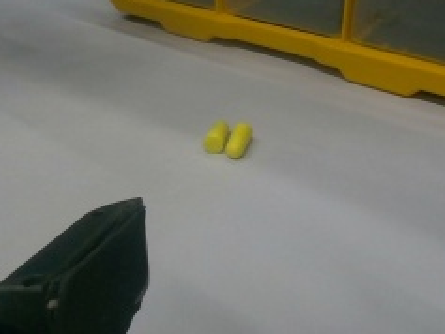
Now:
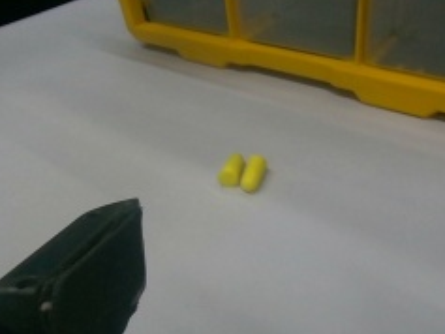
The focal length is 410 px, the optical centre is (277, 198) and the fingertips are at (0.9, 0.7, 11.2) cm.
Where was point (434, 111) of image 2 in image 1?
[417, 90]
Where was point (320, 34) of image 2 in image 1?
[306, 11]
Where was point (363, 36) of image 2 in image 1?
[350, 14]
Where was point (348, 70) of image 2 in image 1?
[334, 47]
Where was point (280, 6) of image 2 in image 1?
out of view
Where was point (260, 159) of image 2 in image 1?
[246, 127]
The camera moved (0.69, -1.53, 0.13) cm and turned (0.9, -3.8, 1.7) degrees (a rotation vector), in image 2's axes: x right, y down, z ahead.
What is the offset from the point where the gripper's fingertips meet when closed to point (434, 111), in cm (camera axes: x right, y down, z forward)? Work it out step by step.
Match in image 1: (417, 90)
Lens distortion: small
Without the rotation = (417, 90) rotated by (-0.9, 3.8, -1.7) degrees = (444, 90)
Parallax in y = 90 - 111 = -21 px
Pixels from centre = 90 - 198 = -108 px
Depth = (focal length * move down - pixels from centre * move ahead) / parallax = (410 * (-1.53) - (-108) * 0.13) / (-21) = (-627.3 - (-14.04)) / (-21) = -613.26 / (-21) = 29.2 cm
Right of the camera = (x - centre x) * depth / focal length = (434 - 277) * 29.2 / 410 = 11.2 cm
Down from the camera = (y - centre y) * depth / focal length = (111 - 198) * 29.2 / 410 = -6.2 cm
Offset = (right, down, depth) - fingertips = (11.2, -6.2, 29.2) - (0.9, 0.7, 11.2) = (10.3, -6.9, 18.0) cm
Between the fingers? no
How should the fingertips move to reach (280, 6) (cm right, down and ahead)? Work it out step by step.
Match in image 1: out of view, so can't triangulate
Depth by eye ~ 31.8 cm
Right of the camera = (x - centre x) * depth / focal length = (280 - 277) * 31.8 / 410 = 0.2 cm
Down from the camera = (y - centre y) * depth / focal length = (6 - 198) * 31.8 / 410 = -14.9 cm
Offset = (right, down, depth) - fingertips = (0.2, -14.9, 31.8) - (0.9, 0.7, 11.2) = (-0.7, -15.6, 20.6) cm
Between the fingers? no
